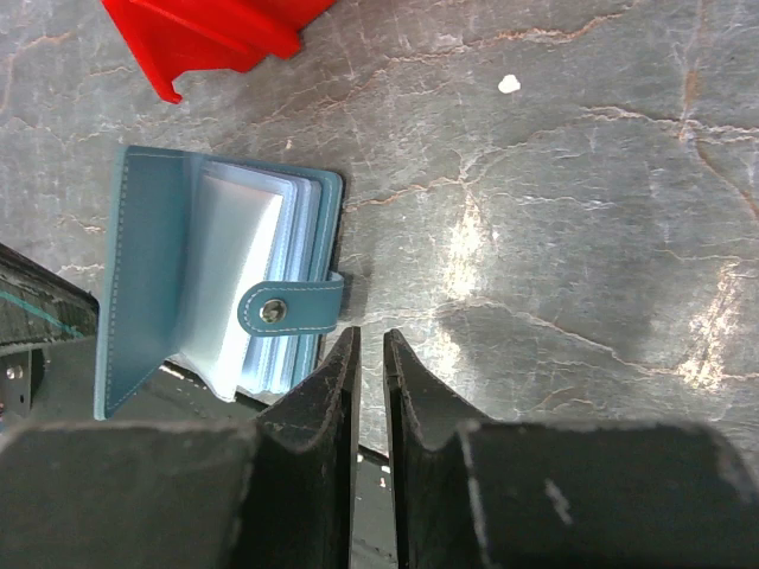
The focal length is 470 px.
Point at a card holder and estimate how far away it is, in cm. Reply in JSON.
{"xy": [222, 287], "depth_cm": 19.1}
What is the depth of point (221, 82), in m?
0.227
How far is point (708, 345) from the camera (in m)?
0.137
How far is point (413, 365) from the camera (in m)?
0.111
